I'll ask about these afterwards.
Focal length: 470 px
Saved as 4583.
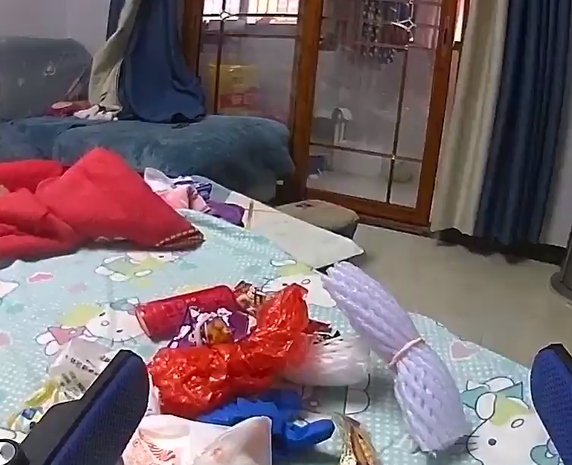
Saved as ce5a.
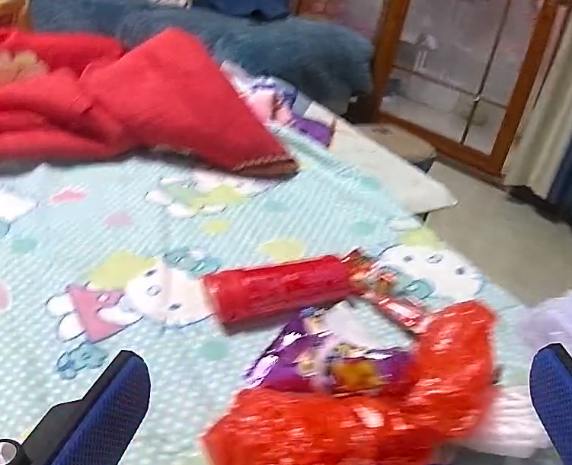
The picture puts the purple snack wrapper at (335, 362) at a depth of 0.19 m.
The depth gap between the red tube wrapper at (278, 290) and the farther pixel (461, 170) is 1.91 m.
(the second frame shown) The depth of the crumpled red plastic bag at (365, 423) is 0.17 m.
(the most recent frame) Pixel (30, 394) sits 0.20 m from the camera.
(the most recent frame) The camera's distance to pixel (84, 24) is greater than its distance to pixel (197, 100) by 1.39 m.
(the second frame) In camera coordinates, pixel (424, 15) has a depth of 2.19 m.
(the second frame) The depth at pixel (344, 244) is 0.38 m.
